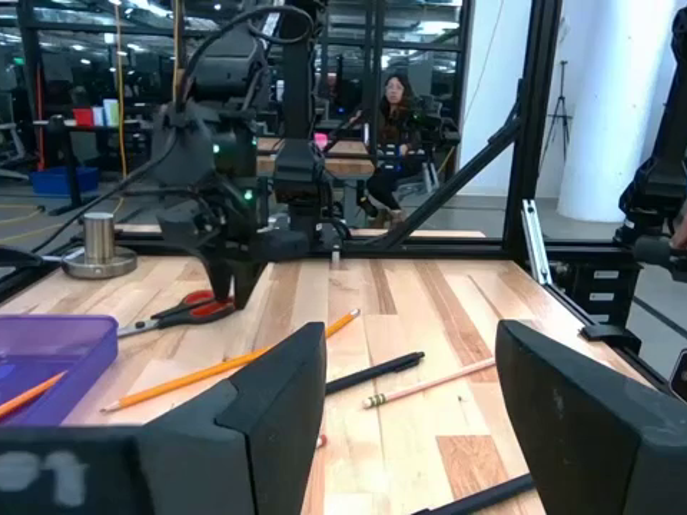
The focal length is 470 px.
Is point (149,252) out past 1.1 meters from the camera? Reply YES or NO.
NO
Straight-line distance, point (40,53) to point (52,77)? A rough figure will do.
That's roughly 0.2 meters.
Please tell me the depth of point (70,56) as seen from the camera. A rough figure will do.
It's 4.1 meters away.
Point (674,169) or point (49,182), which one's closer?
Point (674,169) is closer.
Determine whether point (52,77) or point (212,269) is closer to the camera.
Point (212,269) sits closer.
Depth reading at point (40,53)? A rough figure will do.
Maybe 4.2 meters.
